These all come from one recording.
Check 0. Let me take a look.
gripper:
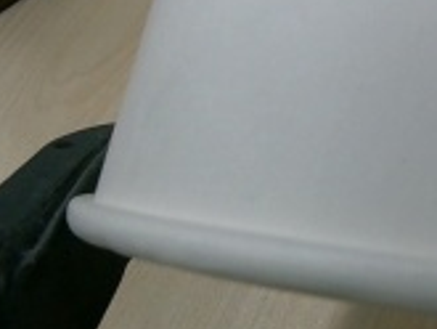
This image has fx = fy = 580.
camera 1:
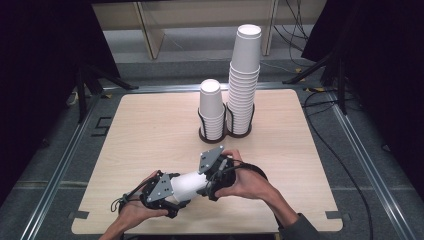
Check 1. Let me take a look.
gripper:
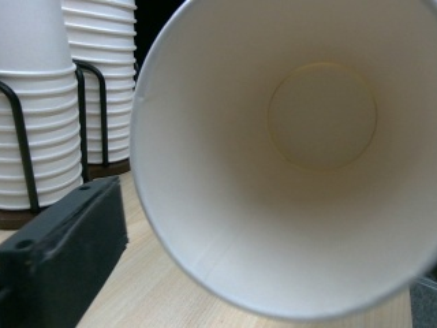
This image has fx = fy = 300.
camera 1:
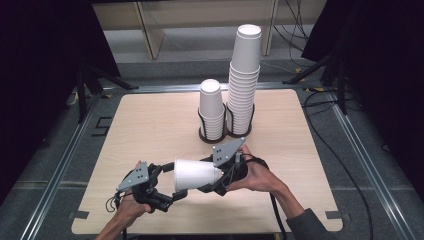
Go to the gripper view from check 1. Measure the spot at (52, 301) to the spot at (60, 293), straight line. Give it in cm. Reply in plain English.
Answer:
Going straight from the spot at (52, 301) to the spot at (60, 293) covers 0.2 cm.
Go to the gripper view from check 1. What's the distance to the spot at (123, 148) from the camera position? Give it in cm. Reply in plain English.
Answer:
The camera is separated from the spot at (123, 148) by 36.0 cm.
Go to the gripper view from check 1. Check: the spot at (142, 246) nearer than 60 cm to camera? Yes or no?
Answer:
yes
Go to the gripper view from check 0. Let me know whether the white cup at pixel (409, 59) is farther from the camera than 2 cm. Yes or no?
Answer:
yes
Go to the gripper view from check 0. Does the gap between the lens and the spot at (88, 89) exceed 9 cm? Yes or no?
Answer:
yes
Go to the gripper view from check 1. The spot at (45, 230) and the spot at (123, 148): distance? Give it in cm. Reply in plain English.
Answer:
The direct distance between the spot at (45, 230) and the spot at (123, 148) works out to 30.4 cm.
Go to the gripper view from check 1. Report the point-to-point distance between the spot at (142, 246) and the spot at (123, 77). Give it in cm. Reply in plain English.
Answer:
distance from the spot at (142, 246) to the spot at (123, 77) is roughly 17.8 cm
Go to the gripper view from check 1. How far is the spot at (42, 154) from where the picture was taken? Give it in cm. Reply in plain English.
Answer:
Along the camera's viewing axis, the spot at (42, 154) is 25.2 cm out.
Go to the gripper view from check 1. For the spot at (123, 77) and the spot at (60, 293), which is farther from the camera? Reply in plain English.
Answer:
Of the spot at (123, 77) and the spot at (60, 293), the one sitting further away is the spot at (123, 77).
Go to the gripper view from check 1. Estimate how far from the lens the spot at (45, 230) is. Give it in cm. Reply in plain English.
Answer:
In camera coordinates, the spot at (45, 230) has a depth of 6.7 cm.
